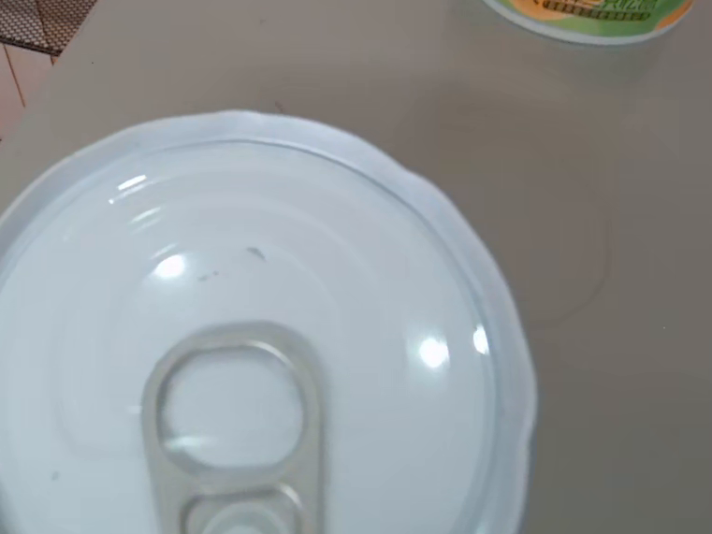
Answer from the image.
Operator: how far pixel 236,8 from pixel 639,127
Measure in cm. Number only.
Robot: 12.8
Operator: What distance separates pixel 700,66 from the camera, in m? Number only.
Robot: 0.214
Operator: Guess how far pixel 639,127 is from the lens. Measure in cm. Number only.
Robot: 19.8
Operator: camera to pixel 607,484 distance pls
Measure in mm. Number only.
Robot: 142
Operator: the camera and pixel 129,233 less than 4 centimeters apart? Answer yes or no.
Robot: no
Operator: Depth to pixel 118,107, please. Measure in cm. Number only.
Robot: 17.9
